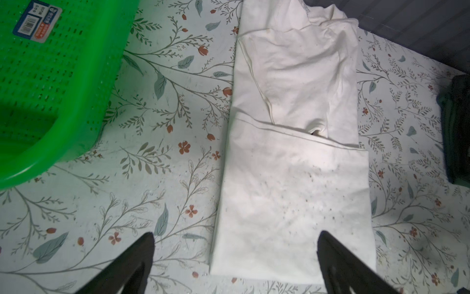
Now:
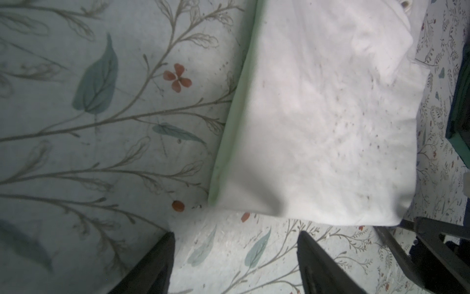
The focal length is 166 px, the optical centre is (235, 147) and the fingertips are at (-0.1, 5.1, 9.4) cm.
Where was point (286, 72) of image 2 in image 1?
[240, 197]
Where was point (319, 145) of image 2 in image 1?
[272, 230]
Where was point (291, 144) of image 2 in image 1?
[249, 234]
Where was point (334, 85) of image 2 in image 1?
[278, 189]
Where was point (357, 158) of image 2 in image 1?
[310, 231]
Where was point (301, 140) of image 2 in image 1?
[256, 230]
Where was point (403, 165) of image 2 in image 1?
[359, 230]
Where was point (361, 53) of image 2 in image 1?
[297, 163]
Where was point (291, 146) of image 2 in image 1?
[249, 235]
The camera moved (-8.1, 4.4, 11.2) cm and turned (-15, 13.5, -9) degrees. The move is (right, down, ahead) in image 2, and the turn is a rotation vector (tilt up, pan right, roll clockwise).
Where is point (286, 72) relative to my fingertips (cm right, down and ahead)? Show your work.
In image 1: (240, 197)
Lens distortion: small
Corrected for the turn = (240, 197) rotated by (15, -13.5, 9) degrees = (197, 150)
Shift in x = 197 − 286 = -89 px
Pixels from centre = 197 − 235 = -38 px
Depth = (focal length × move right − pixels from centre × move ahead) / shift = (166 × (-8.1) − (-38) × 11.2) / (-89) = (-1344.6 − (-425.6)) / (-89) = -919 / (-89) = 10.3 cm
Right of the camera ≈ 3.2 cm
Down from the camera ≈ -4.4 cm
Offset = (right, down, depth) − fingertips = (3.2, -4.4, 10.3) − (-0.1, 5.1, 9.4) = (3.3, -9.5, 0.9) cm
Would closing now pinch that exact spot? no
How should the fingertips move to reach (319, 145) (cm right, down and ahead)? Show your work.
In image 1: (272, 230)
Lens distortion: small
Corrected for the turn = (272, 230) rotated by (15, -13.5, 9) degrees = (222, 181)
Shift in x = 222 − 319 = -97 px
Pixels from centre = 222 − 235 = -13 px
Depth = (focal length × move right − pixels from centre × move ahead) / shift = (166 × (-8.1) − (-13) × 11.2) / (-97) = (-1344.6 − (-145.6)) / (-97) = -1199 / (-97) = 12.4 cm
Right of the camera = (x − centre x) × depth / focal length = (319 − 235) × 12.4 / 166 = 6.3 cm
Down from the camera = (y − centre y) × depth / focal length = (145 − 147) × 12.4 / 166 = -0.1 cm
Offset = (right, down, depth) − fingertips = (6.3, -0.1, 12.4) − (-0.1, 5.1, 9.4) = (6.4, -5.2, 3.0) cm
Would closing now pinch that exact spot? no
